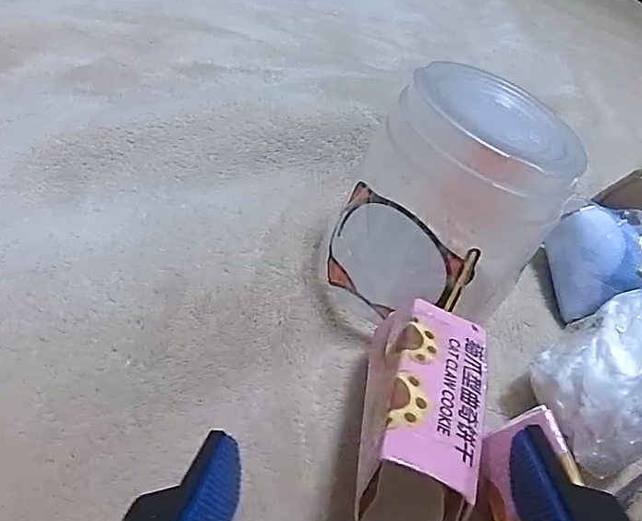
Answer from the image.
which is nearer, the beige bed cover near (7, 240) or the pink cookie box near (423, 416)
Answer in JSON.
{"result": "pink cookie box"}

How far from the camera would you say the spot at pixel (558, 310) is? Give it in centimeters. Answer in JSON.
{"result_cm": 21.4}

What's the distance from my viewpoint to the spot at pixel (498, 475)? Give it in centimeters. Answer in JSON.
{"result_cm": 12.8}

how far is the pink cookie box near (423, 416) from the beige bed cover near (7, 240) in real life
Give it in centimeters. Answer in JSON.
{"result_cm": 12.8}

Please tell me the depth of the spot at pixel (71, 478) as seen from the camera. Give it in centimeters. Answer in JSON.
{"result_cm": 11.0}

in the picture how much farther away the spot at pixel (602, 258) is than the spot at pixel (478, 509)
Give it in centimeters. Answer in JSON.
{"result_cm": 5.9}

